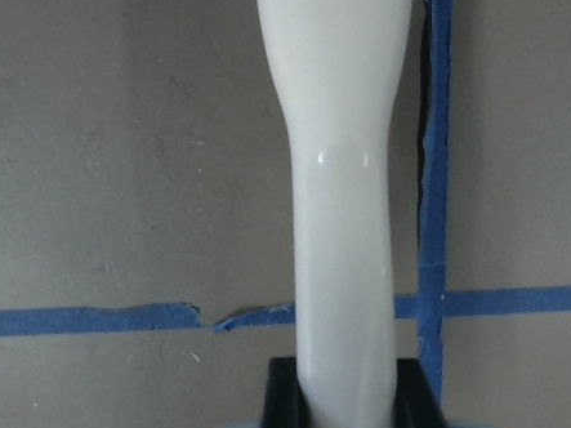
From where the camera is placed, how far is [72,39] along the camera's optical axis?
19.0 centimetres

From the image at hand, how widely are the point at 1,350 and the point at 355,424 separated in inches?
5.72

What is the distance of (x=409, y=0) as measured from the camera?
0.14 meters

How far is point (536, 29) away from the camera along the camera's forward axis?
0.627ft

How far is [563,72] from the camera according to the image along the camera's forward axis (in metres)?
0.20

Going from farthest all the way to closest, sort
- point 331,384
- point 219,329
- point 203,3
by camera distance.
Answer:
point 219,329 → point 203,3 → point 331,384

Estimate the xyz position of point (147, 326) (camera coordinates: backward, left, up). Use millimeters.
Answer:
(-219, 49, -40)

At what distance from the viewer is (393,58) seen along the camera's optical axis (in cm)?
14.0

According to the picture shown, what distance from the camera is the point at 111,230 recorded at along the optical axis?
208mm

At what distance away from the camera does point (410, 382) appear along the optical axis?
14.5 centimetres

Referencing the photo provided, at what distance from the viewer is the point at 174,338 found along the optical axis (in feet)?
0.72

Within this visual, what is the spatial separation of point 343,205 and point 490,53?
9.4 cm

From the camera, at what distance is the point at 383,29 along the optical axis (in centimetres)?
13.7

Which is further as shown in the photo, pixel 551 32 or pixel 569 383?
pixel 569 383

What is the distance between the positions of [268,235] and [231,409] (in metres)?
0.07

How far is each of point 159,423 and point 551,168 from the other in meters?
0.17

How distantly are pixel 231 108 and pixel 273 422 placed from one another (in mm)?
106

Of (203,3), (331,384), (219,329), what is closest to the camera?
(331,384)

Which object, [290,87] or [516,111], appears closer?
[290,87]

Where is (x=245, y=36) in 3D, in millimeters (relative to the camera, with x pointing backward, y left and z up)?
(-191, 13, 58)

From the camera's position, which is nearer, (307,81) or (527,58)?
(307,81)

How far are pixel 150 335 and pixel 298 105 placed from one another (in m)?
0.12

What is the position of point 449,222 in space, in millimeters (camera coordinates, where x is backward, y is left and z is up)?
(-209, -58, -3)
